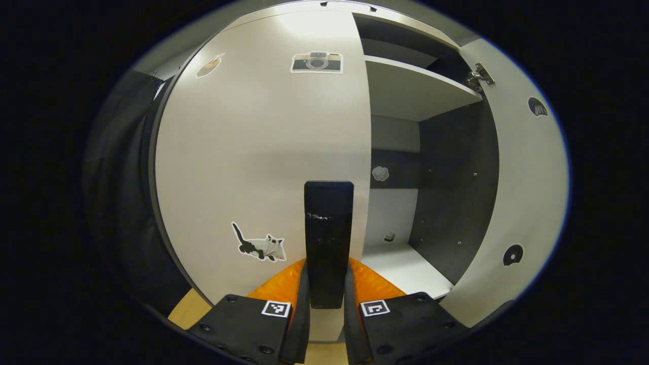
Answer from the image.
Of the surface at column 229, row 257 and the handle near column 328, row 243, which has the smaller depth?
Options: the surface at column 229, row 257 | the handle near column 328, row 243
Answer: the handle near column 328, row 243
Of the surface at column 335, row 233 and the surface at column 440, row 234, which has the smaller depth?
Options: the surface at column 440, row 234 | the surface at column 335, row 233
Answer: the surface at column 335, row 233
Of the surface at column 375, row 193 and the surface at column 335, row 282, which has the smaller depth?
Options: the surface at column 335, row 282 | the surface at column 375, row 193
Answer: the surface at column 335, row 282
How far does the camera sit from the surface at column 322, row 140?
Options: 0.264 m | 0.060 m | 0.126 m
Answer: 0.126 m
